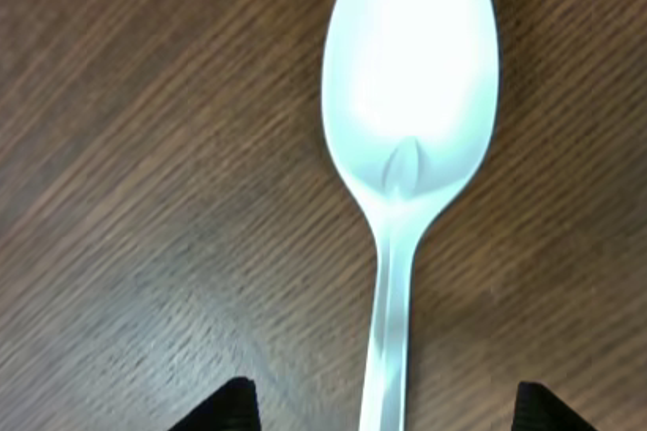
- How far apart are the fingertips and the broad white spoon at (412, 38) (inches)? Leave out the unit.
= 2.9
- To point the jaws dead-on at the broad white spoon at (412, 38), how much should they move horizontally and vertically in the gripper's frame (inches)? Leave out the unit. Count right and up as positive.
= [0.2, 2.4]
